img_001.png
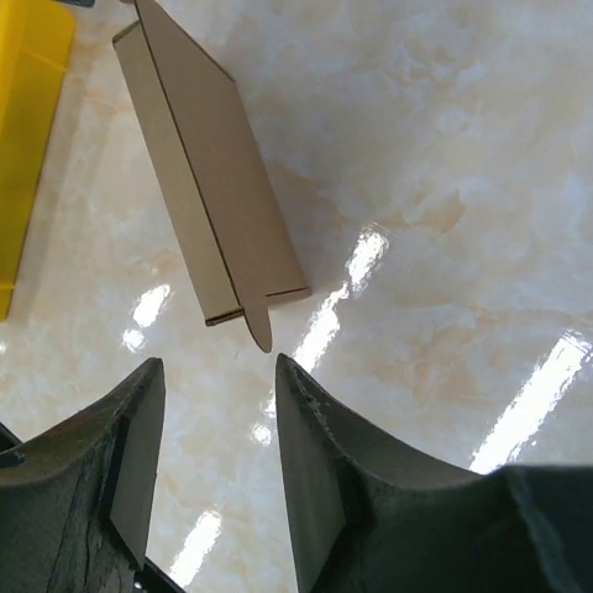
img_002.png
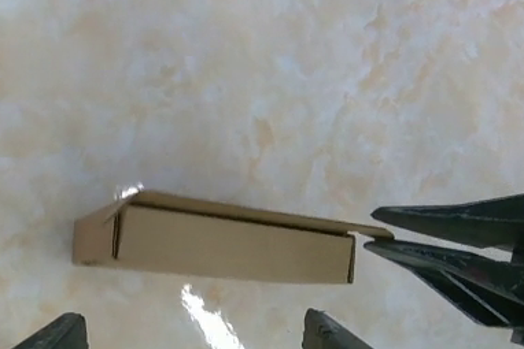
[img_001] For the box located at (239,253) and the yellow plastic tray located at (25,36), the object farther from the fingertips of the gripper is the yellow plastic tray.
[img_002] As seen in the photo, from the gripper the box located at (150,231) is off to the left.
